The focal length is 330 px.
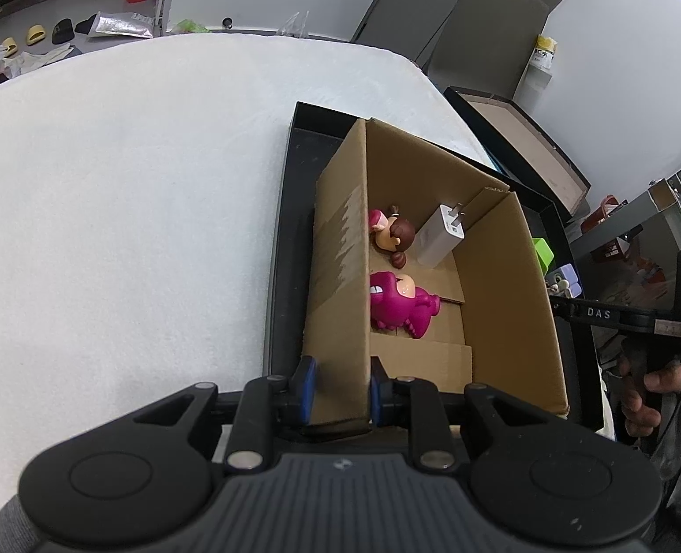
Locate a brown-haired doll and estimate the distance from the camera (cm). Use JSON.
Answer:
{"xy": [391, 234], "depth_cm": 26.4}

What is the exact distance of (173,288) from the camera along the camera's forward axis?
0.21m

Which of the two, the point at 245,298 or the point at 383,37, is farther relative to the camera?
the point at 383,37

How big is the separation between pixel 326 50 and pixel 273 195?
1.128 feet

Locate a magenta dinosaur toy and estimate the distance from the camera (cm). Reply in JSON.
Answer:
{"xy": [400, 303], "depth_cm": 23.1}

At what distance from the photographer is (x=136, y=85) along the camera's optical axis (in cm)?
27.4

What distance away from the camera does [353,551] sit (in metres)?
0.04

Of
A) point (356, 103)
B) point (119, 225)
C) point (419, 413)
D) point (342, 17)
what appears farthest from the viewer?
point (342, 17)

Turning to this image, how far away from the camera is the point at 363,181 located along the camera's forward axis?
0.17 m

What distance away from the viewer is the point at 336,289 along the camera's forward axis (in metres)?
0.16

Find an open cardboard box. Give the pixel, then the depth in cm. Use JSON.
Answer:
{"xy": [499, 278], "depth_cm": 25.2}

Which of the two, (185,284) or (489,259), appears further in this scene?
(489,259)

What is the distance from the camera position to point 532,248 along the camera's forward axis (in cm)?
22.8

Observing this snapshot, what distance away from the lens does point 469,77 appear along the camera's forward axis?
68.9 cm

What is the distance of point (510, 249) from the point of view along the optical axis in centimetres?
24.8

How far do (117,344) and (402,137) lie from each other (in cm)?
24.6

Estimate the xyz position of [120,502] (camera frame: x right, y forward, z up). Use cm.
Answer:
(-4.1, 3.9, -4.1)

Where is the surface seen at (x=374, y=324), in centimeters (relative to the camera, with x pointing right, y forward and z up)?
(2.6, 24.4, -3.6)

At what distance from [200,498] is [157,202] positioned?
0.24m

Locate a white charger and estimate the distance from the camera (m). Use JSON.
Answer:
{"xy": [442, 234], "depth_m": 0.263}

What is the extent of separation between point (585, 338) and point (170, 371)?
0.48 metres
